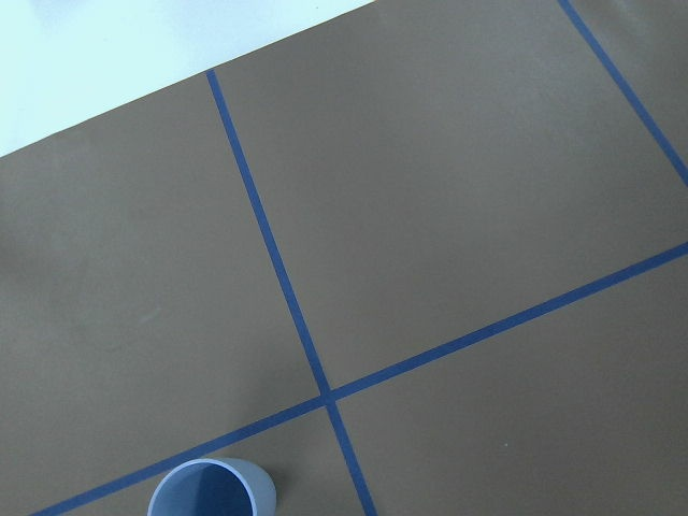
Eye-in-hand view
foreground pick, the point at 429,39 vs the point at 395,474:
The point at 395,474
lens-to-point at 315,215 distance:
514 mm
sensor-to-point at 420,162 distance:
517 mm
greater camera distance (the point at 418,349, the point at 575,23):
The point at 575,23
